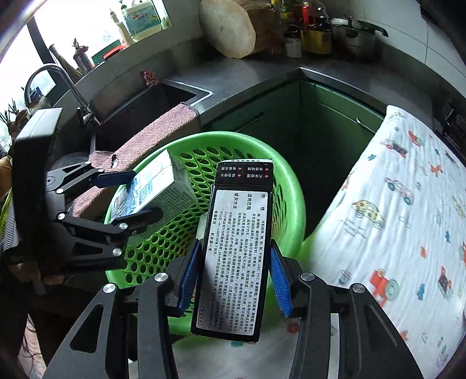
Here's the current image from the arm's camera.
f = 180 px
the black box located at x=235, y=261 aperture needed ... 4.2 cm.
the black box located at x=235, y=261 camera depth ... 10.4 cm.
